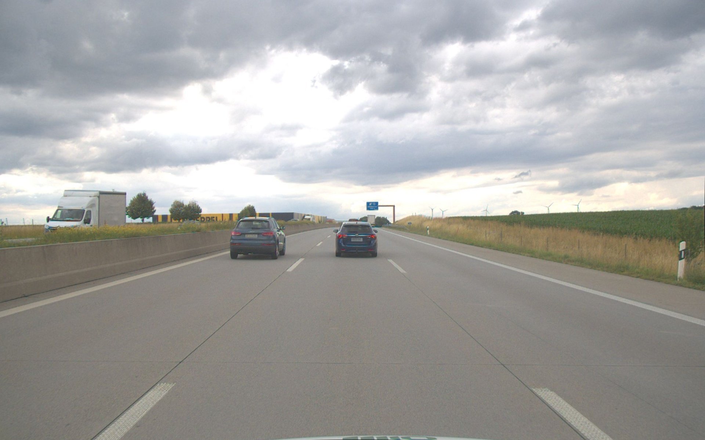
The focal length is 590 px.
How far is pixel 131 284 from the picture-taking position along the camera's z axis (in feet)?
45.1

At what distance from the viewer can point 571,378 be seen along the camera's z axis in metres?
5.80

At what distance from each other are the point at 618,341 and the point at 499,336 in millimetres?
1491

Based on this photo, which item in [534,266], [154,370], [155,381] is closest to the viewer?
[155,381]

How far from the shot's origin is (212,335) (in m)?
7.80

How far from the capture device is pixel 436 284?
14.3 meters

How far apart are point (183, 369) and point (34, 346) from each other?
7.29 ft

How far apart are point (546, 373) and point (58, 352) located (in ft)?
17.4

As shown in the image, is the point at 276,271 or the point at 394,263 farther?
the point at 394,263

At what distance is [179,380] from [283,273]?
1116 centimetres

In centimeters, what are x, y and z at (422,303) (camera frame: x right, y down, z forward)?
(118, 153, 1085)

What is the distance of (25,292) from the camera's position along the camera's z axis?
36.9ft

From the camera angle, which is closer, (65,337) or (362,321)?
(65,337)

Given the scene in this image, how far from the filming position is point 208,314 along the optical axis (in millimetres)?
9483

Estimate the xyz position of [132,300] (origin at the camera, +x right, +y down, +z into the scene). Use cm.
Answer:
(-418, 148, 1096)

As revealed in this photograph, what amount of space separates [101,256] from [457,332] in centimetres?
1049

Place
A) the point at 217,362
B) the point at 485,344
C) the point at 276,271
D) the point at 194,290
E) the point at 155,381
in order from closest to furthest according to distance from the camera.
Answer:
the point at 155,381
the point at 217,362
the point at 485,344
the point at 194,290
the point at 276,271

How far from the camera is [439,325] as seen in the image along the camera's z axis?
339 inches

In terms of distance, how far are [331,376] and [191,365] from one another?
1.52m

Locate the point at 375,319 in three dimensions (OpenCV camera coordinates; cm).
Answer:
(27, 154, 931)

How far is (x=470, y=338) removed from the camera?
7746mm

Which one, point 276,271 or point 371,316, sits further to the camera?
point 276,271

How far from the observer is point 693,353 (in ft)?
22.7
